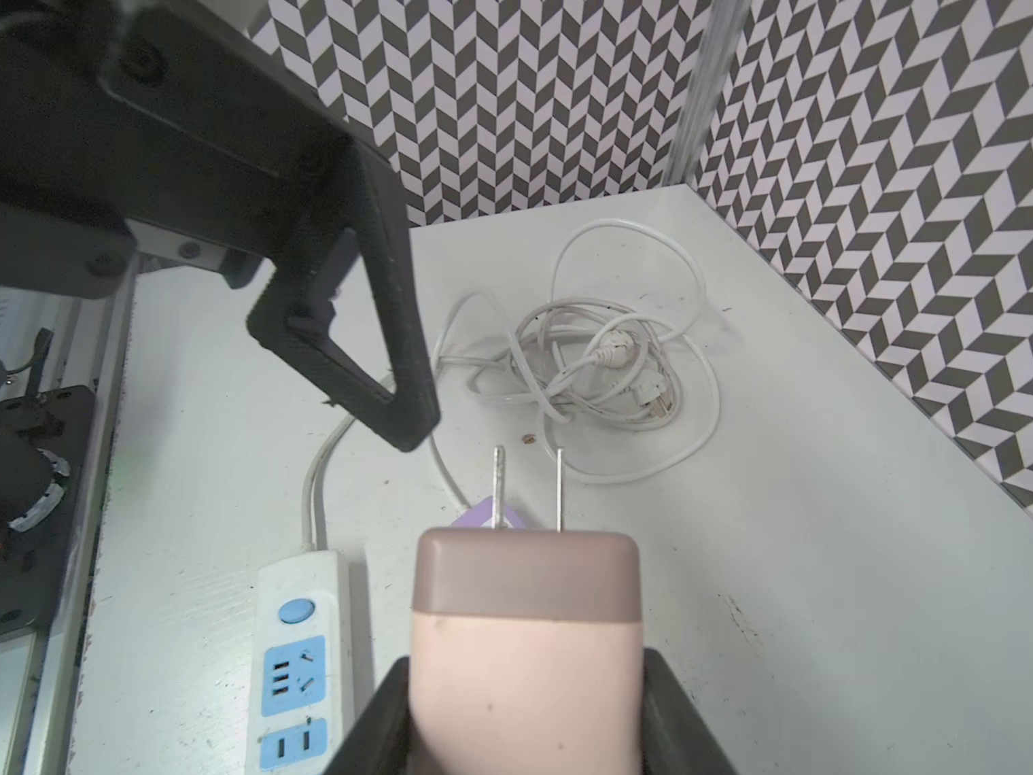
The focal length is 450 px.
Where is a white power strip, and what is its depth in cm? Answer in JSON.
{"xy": [302, 684], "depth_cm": 25.7}
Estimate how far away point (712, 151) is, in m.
0.644
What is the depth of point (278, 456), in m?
0.374
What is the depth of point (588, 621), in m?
0.074
